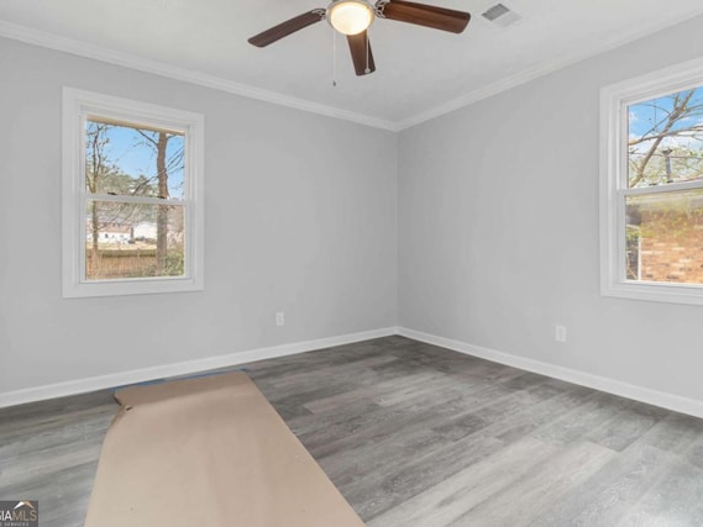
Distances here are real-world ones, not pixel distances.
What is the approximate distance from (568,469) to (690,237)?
1815 millimetres

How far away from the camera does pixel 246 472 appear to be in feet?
6.12

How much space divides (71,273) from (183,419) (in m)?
1.45

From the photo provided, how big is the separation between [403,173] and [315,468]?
361 cm

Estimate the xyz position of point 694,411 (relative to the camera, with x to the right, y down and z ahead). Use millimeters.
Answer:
(2208, 953, 2459)

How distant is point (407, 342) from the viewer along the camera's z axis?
440 cm

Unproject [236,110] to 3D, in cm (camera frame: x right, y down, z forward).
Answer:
(-107, -143, 361)

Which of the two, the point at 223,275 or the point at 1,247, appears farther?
the point at 223,275

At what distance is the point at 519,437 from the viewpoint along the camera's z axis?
2226 mm

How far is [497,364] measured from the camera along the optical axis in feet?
11.7

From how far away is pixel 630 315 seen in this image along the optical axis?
277 centimetres

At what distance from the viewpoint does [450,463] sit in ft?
6.42

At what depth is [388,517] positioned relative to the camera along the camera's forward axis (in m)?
1.56

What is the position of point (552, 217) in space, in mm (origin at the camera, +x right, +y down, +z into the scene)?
(1687, -382, 3215)

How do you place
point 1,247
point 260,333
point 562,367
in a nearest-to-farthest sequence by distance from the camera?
point 1,247, point 562,367, point 260,333

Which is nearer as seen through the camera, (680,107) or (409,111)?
(680,107)

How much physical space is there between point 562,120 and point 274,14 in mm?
2346

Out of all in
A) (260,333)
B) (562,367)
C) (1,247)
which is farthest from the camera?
(260,333)

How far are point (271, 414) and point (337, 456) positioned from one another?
67cm

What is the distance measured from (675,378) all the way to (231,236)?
11.8 feet

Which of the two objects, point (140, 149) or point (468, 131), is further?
point (468, 131)

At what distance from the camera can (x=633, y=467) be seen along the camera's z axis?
1.91 metres

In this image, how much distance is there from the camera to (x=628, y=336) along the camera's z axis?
2.78 metres
